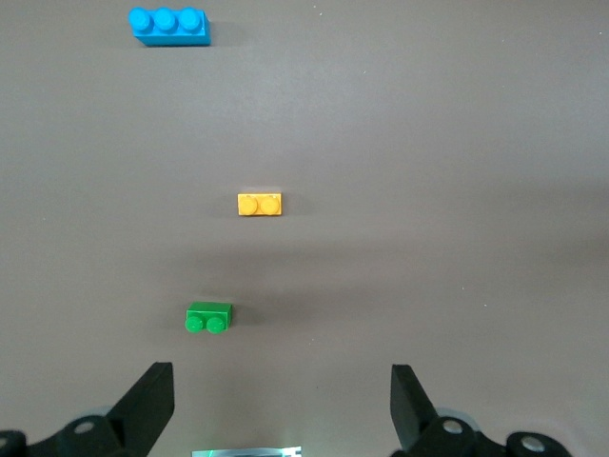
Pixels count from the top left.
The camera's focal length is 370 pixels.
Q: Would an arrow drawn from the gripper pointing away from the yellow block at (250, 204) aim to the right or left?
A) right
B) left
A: A) right
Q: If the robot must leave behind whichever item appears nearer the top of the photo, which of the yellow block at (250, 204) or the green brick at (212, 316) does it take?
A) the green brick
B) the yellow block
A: A) the green brick
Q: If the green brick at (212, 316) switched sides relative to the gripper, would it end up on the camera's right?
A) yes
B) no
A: A) yes
